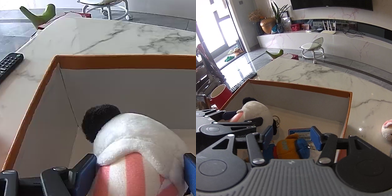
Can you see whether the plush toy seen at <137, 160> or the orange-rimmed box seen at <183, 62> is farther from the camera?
Out of the plush toy seen at <137, 160> and the orange-rimmed box seen at <183, 62>, the one further from the camera is the orange-rimmed box.

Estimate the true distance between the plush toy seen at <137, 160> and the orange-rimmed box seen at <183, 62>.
Measured in 3D, the distance from the plush toy seen at <137, 160> to the orange-rimmed box seen at <183, 62> is 12.8 cm.

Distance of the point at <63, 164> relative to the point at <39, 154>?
The point at <39, 154> and the point at <63, 164> are 6.2 cm apart.

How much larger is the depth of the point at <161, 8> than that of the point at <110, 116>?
The extra depth of the point at <161, 8> over the point at <110, 116> is 122.9 cm.

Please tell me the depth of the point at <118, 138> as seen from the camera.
The distance between the lens and the point at <118, 138> is 14.1 cm.

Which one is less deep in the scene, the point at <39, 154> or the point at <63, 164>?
In the comparison between the point at <39, 154> and the point at <63, 164>, the closer to the camera is the point at <39, 154>.

